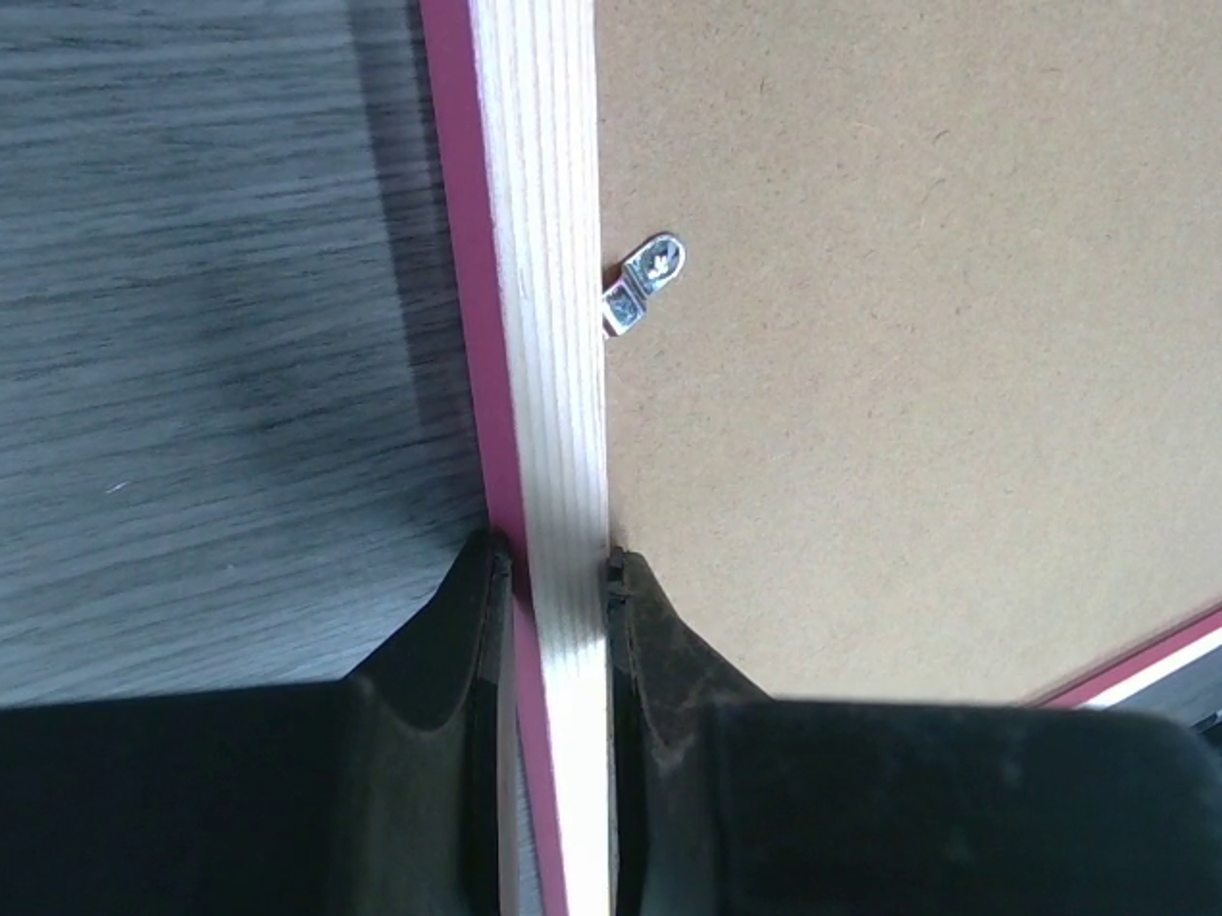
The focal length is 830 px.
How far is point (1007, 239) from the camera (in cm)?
16.5
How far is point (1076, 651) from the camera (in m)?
0.292
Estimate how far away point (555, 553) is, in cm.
14.5
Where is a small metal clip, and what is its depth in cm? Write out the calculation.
Location: (651, 268)
Endpoints: (605, 323), (676, 237)
Span in pixels = √((676 - 605)² + (323 - 237)²) = 112 px
Actual span ≈ 1.7 cm
Distance from the camera = focal length · actual span / span in pixels = 830 · 1.7 / 112 = 12.6 cm
